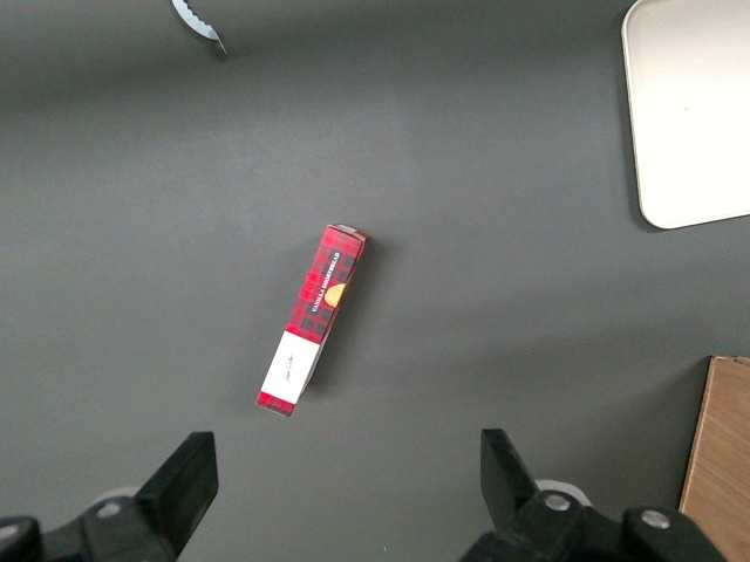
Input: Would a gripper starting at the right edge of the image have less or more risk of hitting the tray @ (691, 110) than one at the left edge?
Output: more
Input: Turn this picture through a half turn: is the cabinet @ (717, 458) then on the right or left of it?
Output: left
